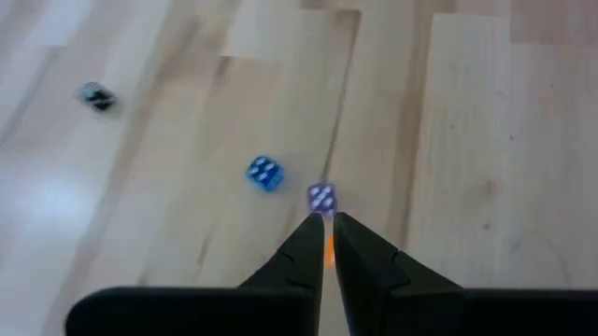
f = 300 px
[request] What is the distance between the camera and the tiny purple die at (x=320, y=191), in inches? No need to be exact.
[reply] 6 inches, roughly.
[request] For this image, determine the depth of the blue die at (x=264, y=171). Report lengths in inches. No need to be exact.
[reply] Somewhere near 6 inches.
